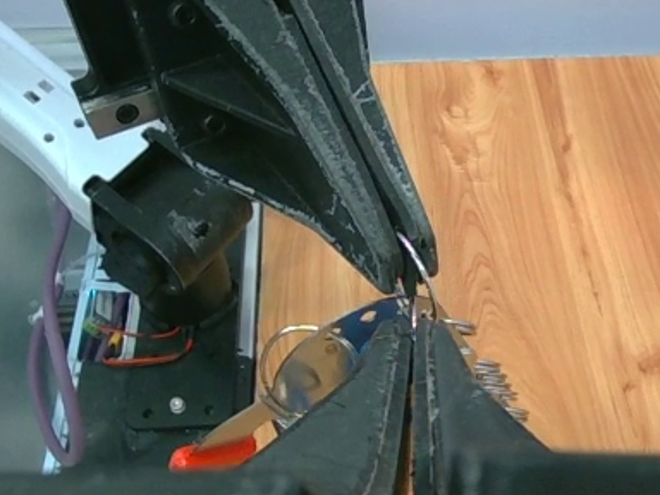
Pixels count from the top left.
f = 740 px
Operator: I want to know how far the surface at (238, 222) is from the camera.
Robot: 451mm
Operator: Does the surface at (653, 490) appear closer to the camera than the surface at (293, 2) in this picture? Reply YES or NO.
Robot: YES
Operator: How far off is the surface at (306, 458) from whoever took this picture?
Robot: 82mm
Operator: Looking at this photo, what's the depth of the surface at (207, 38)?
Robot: 182mm
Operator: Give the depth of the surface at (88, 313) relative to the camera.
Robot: 552mm
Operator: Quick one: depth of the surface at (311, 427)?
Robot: 94mm
